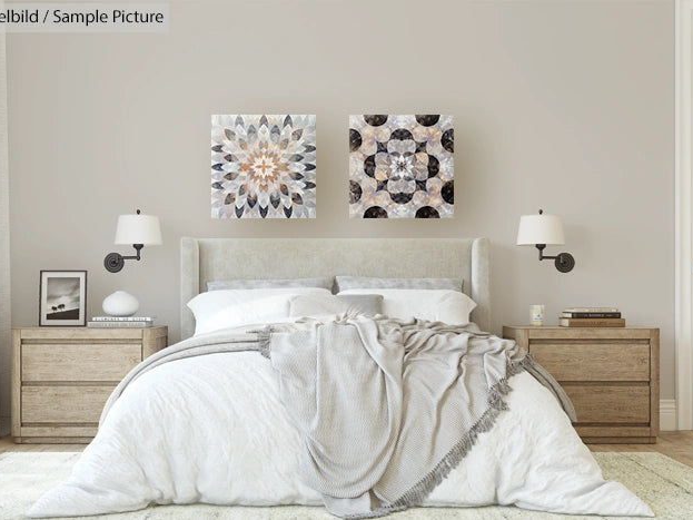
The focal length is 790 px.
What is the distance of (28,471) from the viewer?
11.8ft

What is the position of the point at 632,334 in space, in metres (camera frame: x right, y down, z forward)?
(1.62, 0.42, 4.50)

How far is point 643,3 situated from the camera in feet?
16.6

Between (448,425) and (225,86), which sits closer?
(448,425)

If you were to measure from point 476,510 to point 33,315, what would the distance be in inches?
127

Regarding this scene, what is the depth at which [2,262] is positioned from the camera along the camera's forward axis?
4789 millimetres

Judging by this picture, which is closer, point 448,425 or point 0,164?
point 448,425

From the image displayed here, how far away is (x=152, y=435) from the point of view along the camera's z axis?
9.27ft

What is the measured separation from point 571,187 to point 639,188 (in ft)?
1.41

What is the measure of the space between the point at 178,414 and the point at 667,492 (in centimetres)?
197

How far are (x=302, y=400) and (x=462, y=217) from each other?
2429mm

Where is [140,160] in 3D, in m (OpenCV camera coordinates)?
(-1.30, -0.63, 4.97)

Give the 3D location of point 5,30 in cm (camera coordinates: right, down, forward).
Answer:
(-215, -144, 492)

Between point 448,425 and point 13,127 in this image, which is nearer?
point 448,425

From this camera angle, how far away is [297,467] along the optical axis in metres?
2.83

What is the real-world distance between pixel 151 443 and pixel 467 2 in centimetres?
352

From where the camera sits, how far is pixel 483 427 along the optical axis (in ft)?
9.42

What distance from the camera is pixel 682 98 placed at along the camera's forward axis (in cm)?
502

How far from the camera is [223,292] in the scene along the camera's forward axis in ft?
15.0

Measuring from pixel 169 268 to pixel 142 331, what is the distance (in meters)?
0.63

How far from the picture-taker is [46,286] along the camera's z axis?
4.70 metres
